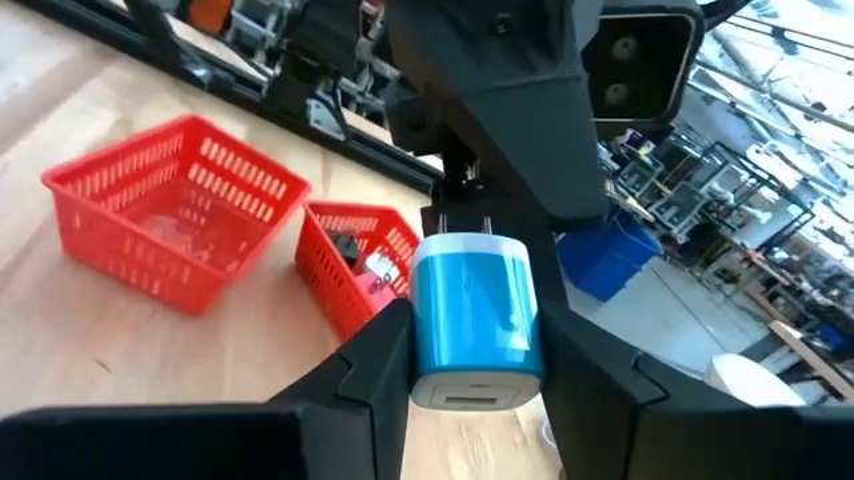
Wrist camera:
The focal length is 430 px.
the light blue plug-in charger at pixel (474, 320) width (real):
2.7 centimeters.
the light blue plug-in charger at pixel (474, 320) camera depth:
8.9 centimeters.
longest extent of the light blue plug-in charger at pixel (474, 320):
4.2 centimeters.
